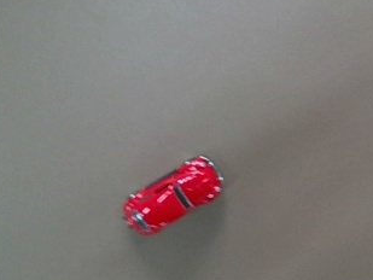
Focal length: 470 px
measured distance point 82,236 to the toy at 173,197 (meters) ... 0.135
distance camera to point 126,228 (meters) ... 0.531
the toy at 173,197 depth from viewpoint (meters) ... 0.463
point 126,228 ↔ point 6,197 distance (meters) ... 0.132
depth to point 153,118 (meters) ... 0.503
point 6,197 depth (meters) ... 0.534
